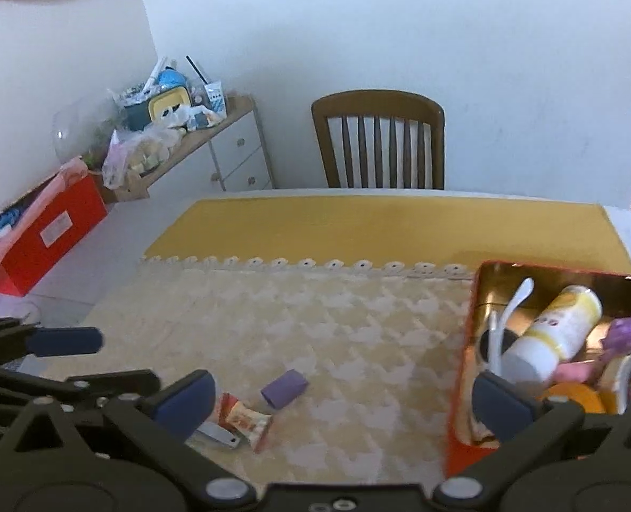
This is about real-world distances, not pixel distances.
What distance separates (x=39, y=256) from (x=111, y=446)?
73.0cm

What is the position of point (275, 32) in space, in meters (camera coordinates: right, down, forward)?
(-0.138, -0.710, 1.110)

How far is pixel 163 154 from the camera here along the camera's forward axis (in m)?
0.903

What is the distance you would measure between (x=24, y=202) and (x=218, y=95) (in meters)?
0.693

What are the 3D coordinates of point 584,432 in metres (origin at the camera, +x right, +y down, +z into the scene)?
(0.060, 0.039, 0.067)

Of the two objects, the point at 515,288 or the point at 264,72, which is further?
the point at 264,72

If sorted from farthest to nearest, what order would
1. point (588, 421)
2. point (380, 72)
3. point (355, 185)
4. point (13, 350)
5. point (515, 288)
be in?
1. point (355, 185)
2. point (380, 72)
3. point (515, 288)
4. point (13, 350)
5. point (588, 421)

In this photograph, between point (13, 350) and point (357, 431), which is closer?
point (13, 350)

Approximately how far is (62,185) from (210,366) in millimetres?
546

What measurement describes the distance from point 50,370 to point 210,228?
324mm

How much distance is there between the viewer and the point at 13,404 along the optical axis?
0.118 m

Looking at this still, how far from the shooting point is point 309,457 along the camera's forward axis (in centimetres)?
27.4

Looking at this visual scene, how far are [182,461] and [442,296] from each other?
361mm

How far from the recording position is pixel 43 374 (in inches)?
15.94

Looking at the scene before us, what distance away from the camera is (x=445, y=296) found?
387mm

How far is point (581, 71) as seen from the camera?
88.0 cm

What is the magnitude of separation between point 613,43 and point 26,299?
5.133 ft

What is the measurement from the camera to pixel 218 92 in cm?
112.5

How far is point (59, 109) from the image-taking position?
0.872m

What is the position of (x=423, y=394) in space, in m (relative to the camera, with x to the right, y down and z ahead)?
(0.087, 0.112, 0.300)

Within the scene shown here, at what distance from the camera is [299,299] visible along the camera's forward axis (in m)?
0.429

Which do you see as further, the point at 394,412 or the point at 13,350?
the point at 394,412

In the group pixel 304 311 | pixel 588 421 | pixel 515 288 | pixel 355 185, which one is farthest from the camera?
pixel 355 185
